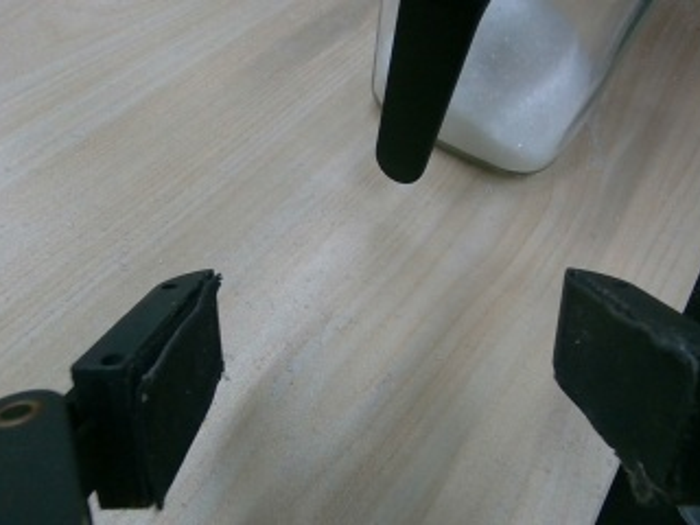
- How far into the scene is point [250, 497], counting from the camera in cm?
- around 10.9 cm
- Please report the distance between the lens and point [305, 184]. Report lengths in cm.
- around 15.8 cm
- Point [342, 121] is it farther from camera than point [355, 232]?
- yep
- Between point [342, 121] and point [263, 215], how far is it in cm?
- around 5.1 cm
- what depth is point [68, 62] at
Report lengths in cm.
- around 18.0 cm
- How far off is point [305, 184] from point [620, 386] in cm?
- around 11.2 cm
